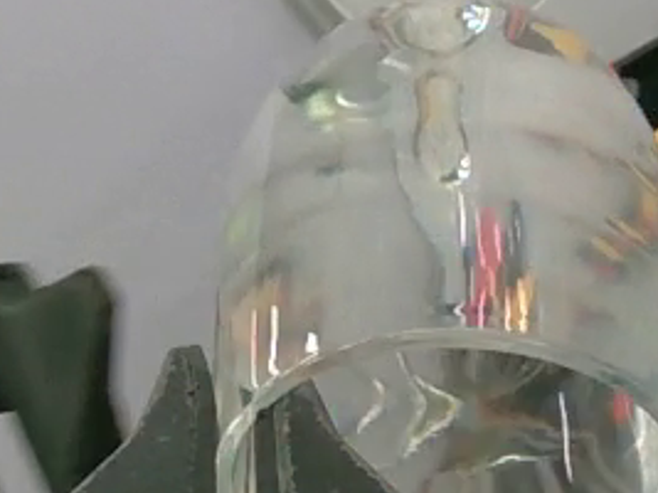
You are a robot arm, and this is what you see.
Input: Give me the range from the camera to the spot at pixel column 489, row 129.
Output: It's about 14.0 centimeters away.
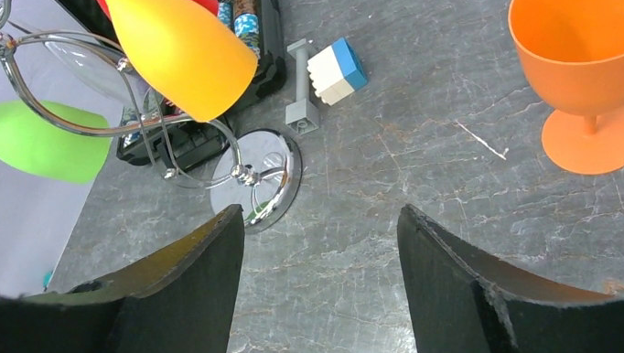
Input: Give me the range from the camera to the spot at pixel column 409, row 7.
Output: It's about 50.4 centimeters away.
